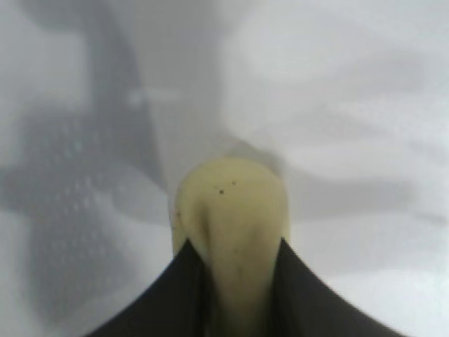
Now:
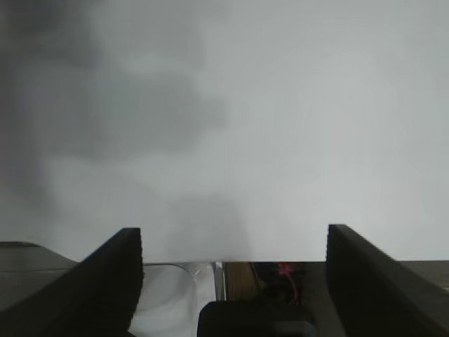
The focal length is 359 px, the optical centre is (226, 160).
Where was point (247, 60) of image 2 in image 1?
out of view
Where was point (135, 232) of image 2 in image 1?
on the gripper
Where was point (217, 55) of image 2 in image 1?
out of view
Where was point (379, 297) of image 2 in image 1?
on the gripper
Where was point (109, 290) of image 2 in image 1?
on the gripper
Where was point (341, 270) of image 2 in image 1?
on the gripper
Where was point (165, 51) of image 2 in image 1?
out of view
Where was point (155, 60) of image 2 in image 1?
out of view
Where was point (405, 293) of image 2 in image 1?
on the gripper
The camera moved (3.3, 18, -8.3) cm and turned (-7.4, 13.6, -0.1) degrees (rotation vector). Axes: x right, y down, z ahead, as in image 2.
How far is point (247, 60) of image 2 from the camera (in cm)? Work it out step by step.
Match in image 1: out of view, so can't triangulate
Estimated depth ≈ 26.6 cm
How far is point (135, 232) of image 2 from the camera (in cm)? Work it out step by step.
Match in image 1: it moves with the camera, so can't triangulate
Estimated depth ≈ 11.5 cm
